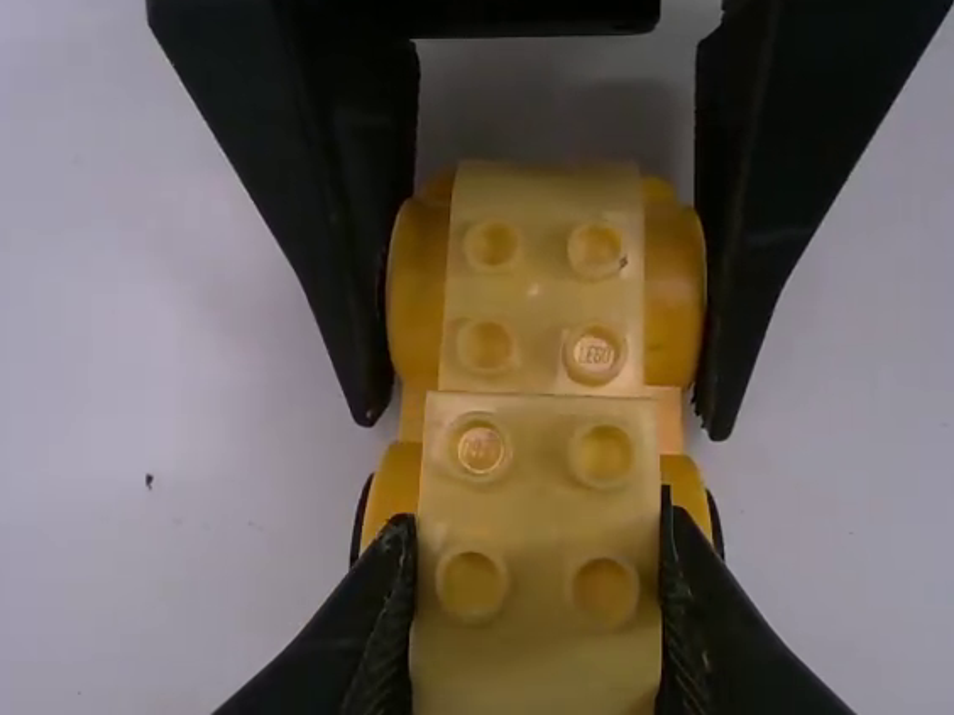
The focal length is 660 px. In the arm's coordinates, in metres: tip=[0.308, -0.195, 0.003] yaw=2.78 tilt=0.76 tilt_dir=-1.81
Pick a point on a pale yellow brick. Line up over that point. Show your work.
Pale yellow brick: at (542, 631)
Going straight down, the gripper lands at: (535, 545)
Gap right in the picture ≈ 0.006 m
Gap up in the picture ≈ -0.005 m
Picture right, in the arm's axes = (cos(yaw), sin(yaw)) = (cos(2.78), sin(2.78)) = (-0.935, 0.354)
Picture up, in the arm's axes = (-sin(yaw), cos(yaw)) = (-0.354, -0.935)
Move = gap right × picture right + gap up × picture up = 0.006 × (-0.935, 0.354) + (-0.005) × (-0.354, -0.935) = (-0.004, 0.007) m
Target = tip + move = (0.308, -0.195) + (-0.004, 0.007) = (0.304, -0.188) m
Length of the move = √((-0.004)² + 0.007²) = 0.008 m
Already lined up (within 0.02 m)? 0.008 < 0.02, so yes
